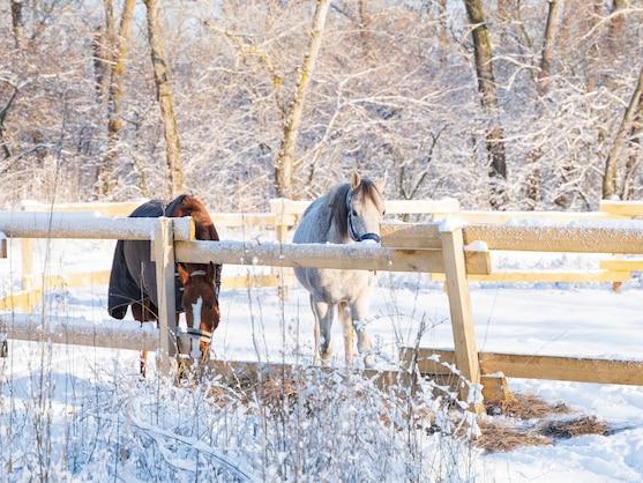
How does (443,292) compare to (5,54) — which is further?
(5,54)

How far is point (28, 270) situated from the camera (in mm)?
21643

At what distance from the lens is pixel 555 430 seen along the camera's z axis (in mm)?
9876

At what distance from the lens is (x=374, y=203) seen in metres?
12.9

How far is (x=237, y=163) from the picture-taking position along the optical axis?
144 ft

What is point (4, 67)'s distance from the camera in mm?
46480

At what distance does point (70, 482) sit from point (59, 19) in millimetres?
42861

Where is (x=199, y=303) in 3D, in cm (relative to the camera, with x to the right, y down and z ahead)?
(-72, 36, 1089)

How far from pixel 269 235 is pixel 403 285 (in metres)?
7.41

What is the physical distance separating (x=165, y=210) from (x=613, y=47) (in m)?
29.3

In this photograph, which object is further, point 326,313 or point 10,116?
point 10,116

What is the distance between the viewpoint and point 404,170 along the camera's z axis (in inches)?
1711

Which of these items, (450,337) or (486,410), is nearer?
(486,410)

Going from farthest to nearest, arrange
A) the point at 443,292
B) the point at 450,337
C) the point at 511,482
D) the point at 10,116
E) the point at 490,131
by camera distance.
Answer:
the point at 10,116 > the point at 490,131 > the point at 443,292 > the point at 450,337 > the point at 511,482

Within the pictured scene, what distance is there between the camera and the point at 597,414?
10.5m

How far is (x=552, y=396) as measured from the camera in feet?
37.2

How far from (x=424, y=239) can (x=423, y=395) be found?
2303 mm

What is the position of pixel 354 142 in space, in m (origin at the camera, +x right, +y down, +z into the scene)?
(0.79, -2.34, 43.81)

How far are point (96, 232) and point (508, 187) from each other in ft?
92.6

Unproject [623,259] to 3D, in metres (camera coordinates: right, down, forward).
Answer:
(3.74, 0.22, 22.89)

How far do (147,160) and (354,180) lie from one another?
32224mm

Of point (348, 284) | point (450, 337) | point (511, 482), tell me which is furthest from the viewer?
point (450, 337)

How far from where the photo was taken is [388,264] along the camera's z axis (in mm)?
9678
